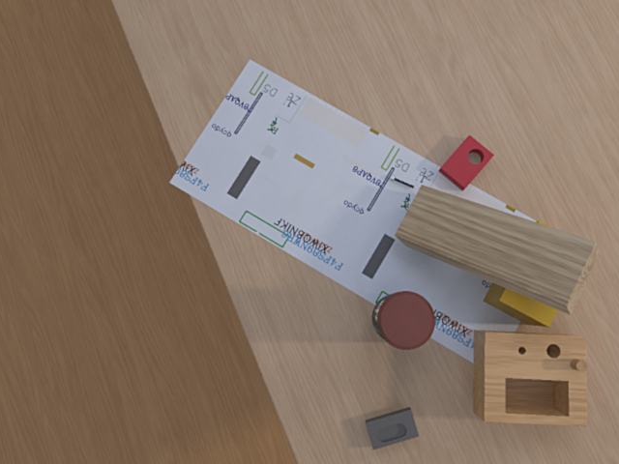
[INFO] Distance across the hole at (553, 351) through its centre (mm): 17 mm
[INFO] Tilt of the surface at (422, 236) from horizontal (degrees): 31 deg
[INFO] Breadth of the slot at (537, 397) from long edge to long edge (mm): 42 mm
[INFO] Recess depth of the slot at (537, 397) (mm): 49 mm
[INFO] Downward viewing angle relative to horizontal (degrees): 81 deg
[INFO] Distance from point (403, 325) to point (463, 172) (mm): 249 mm
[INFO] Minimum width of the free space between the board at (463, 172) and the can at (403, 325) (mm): 167 mm
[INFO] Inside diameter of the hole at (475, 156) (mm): 22 mm
